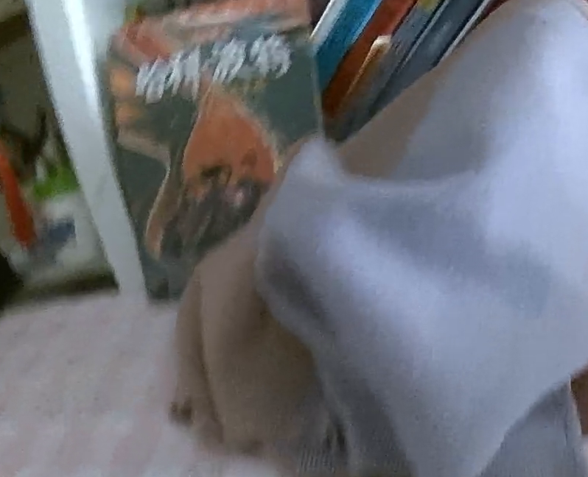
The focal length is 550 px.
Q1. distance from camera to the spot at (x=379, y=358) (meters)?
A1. 0.195

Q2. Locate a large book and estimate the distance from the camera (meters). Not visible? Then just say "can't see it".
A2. (x=218, y=129), 0.408 m

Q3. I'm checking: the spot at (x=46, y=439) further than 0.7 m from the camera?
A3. No.

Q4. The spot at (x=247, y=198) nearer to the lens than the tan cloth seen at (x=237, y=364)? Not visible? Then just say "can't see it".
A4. No.

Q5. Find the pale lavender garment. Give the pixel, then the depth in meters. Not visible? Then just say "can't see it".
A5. (x=469, y=246), 0.208 m

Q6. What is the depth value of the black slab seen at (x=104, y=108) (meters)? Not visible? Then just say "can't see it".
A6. can't see it

